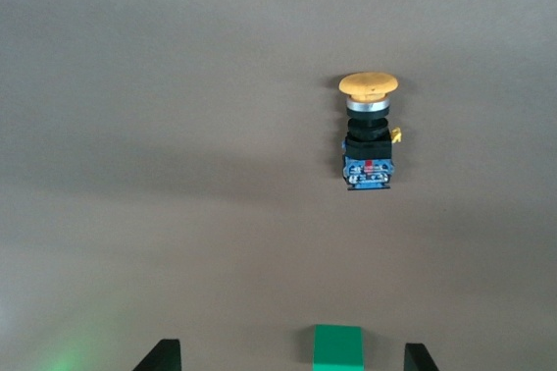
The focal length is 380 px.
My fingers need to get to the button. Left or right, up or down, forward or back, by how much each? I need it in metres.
0.045 right, 0.115 up and 0.107 forward
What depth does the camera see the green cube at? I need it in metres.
0.364
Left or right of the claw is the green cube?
right
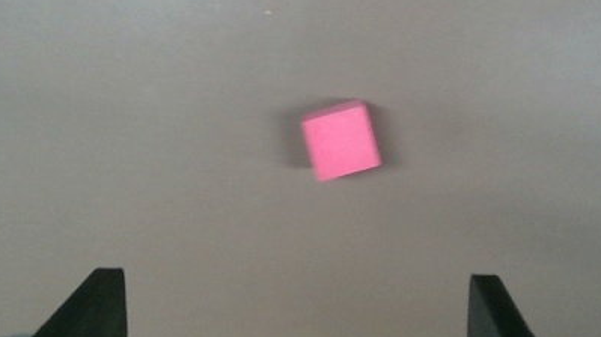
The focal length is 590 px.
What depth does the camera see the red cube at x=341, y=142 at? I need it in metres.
0.547
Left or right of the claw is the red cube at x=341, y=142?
right
